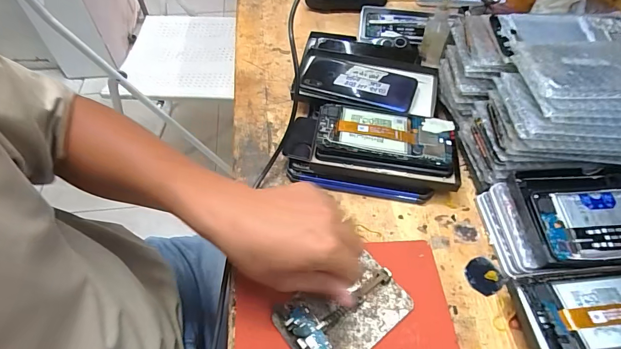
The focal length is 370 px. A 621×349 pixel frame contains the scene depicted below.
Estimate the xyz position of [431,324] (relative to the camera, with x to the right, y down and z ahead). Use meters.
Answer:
(0.115, 0.142, 0.348)

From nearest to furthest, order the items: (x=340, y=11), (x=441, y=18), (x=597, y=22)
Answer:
(x=597, y=22) → (x=441, y=18) → (x=340, y=11)

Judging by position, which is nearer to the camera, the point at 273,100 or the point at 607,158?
the point at 607,158

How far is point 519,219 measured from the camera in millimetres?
374

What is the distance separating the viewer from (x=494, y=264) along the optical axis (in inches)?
15.24

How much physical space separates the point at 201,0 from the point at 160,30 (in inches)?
37.90

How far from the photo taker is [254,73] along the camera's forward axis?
1.830ft

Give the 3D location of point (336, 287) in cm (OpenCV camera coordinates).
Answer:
(2.2, 9.6, 31.2)

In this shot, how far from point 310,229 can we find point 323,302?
9.5cm

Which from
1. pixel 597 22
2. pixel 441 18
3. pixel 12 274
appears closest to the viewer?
pixel 12 274

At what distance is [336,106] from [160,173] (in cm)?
23.3

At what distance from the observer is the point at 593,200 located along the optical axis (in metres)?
0.368

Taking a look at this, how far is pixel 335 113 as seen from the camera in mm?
455

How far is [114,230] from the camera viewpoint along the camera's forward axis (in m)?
0.474

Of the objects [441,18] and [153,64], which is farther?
[153,64]

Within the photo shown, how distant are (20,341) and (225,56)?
0.895m

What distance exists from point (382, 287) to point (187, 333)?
0.265m

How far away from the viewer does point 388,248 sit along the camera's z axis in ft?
1.292

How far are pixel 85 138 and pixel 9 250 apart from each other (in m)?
0.131

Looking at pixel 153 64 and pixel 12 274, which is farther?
pixel 153 64

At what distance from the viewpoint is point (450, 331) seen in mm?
344

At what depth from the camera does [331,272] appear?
12.12 inches

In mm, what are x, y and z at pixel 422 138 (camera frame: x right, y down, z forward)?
(134, -43, 440)
